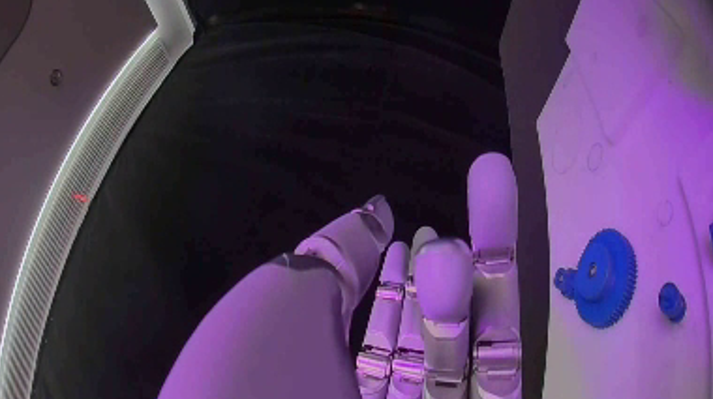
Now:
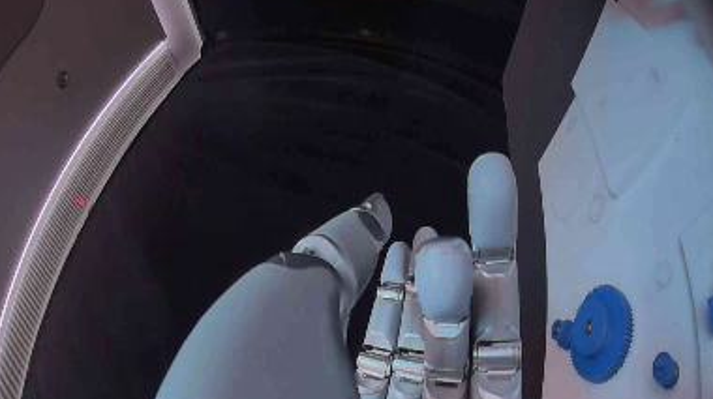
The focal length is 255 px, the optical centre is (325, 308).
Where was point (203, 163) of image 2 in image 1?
[201, 148]
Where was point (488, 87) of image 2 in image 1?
[485, 55]
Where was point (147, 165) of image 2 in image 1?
[145, 155]
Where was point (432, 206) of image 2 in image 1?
[431, 177]
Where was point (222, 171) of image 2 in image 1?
[220, 153]
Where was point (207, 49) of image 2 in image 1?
[199, 34]
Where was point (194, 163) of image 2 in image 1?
[192, 149]
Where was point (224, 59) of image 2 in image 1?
[217, 42]
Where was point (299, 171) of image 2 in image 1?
[297, 147]
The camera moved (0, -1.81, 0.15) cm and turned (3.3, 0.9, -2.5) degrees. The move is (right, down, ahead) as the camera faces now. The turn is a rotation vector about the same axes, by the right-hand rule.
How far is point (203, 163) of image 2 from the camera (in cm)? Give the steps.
Match in image 1: (201, 148)
Lens distortion: too large to triangulate
Depth by eye ≈ 82.3 cm
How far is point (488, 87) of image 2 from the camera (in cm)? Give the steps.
Match in image 1: (485, 55)
Lens distortion: too large to triangulate
Depth by eye ≈ 72.7 cm
